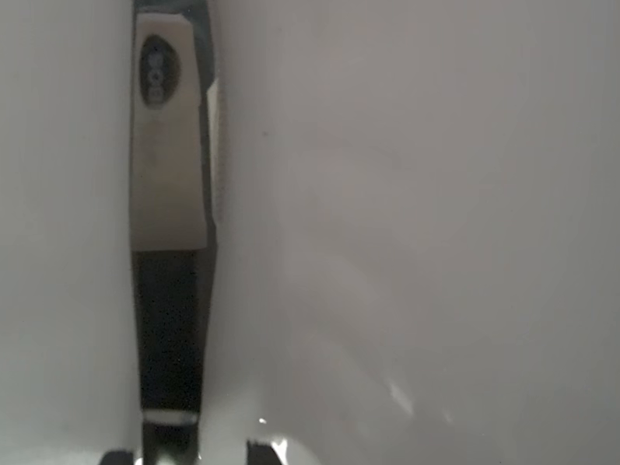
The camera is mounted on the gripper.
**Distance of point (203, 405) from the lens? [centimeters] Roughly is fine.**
Around 11 cm.

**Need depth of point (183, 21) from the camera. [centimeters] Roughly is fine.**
Close to 8 cm.

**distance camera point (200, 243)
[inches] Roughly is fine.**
I'd estimate 4 in.

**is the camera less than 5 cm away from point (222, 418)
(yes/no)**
no

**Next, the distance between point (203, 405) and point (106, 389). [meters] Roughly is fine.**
approx 0.02 m

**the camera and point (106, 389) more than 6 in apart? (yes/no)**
no

